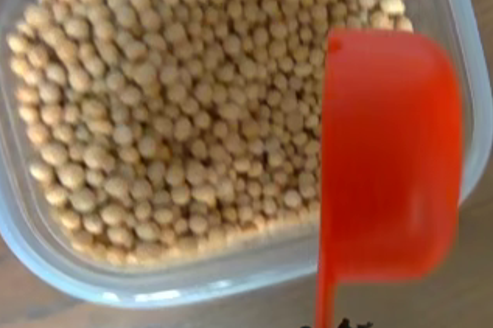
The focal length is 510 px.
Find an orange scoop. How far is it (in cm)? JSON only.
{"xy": [392, 151], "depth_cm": 10.1}
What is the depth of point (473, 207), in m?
0.255
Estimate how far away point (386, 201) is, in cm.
10.2
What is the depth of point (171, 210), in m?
0.165
